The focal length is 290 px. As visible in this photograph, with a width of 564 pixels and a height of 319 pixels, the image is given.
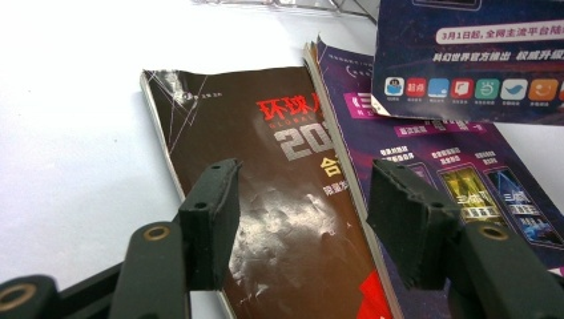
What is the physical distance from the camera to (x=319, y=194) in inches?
6.78

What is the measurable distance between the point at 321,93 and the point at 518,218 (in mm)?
168

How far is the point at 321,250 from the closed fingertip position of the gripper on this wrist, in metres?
0.058

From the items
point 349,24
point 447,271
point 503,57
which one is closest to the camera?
point 447,271

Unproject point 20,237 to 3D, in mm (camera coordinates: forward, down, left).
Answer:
(121, 33, 110)

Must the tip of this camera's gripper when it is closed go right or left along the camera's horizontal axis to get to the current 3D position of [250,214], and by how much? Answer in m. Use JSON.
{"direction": "left", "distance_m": 0.026}

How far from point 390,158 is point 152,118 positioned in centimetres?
15.8

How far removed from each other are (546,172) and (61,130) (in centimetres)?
38.0

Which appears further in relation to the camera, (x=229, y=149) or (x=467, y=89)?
(x=467, y=89)

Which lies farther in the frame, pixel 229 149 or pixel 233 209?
pixel 229 149

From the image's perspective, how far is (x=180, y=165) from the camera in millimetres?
153

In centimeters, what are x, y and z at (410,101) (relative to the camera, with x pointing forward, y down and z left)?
(21.7, -4.4, -9.7)

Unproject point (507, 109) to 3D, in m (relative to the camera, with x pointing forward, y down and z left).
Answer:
(0.197, -0.035, -0.156)

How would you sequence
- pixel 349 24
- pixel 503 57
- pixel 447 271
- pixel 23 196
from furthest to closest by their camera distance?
1. pixel 349 24
2. pixel 503 57
3. pixel 23 196
4. pixel 447 271

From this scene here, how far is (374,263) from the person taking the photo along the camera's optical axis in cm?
15.7

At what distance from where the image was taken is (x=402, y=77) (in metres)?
0.215

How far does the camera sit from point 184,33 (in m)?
0.227

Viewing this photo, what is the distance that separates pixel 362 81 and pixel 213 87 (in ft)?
0.412

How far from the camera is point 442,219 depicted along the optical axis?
0.229 feet

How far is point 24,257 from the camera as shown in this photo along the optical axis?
0.385 ft

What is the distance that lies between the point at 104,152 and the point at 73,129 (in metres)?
0.022

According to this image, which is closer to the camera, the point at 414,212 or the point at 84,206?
the point at 414,212

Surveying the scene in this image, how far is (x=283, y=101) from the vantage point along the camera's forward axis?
20.8cm

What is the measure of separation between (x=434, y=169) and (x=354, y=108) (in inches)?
2.86

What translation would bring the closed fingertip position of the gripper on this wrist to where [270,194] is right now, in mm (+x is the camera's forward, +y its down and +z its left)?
(49, 12, 16)

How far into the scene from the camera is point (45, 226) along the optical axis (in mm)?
126

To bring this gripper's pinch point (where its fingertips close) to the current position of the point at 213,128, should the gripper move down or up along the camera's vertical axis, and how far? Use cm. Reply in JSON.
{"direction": "up", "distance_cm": 2.7}
